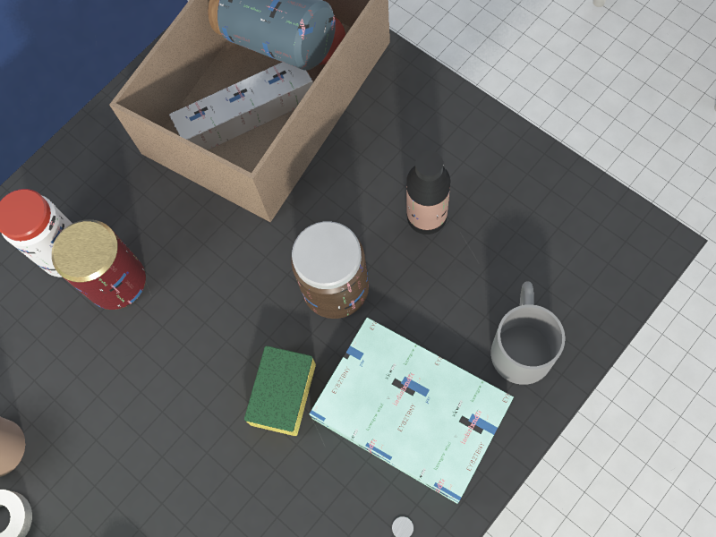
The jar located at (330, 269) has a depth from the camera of 0.85 meters.
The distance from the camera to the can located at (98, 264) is 0.88 meters.
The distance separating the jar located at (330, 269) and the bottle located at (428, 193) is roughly 0.14 meters.
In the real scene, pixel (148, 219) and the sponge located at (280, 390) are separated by 0.29 meters, point to point.
